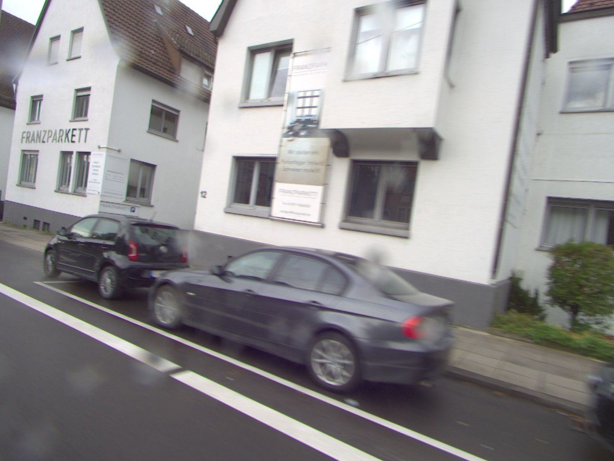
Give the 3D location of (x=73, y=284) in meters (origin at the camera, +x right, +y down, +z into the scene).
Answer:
(-4.77, 1.06, 7.69)

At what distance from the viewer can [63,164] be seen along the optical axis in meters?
18.0

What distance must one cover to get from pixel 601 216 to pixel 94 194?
1818cm

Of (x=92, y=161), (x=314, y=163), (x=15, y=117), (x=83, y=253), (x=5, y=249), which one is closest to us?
(x=83, y=253)

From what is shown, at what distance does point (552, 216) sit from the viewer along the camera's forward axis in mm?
11705

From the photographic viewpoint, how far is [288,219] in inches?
408

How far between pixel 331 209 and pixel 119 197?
36.0 ft

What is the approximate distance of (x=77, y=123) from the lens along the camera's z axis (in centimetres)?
1716

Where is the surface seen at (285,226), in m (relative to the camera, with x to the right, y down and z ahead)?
(-0.60, -0.10, 10.39)

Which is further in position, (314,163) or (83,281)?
(314,163)

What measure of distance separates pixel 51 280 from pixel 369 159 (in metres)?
7.49

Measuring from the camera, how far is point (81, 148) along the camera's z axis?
663 inches

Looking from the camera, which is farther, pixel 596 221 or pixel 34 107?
pixel 34 107

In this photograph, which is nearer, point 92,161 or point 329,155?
point 329,155

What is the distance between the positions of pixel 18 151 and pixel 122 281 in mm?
19462

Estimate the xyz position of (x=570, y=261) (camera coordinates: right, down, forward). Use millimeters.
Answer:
(6348, 714, 9164)

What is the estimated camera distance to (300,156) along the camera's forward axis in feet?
33.4

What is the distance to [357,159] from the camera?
9.38 metres

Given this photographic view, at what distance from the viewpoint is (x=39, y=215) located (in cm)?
1874

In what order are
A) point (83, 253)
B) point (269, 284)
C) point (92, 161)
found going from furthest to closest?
point (92, 161)
point (83, 253)
point (269, 284)

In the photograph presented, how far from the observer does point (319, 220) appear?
32.1 feet

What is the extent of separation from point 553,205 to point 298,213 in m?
7.69

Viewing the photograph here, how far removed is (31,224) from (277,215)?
1578 cm
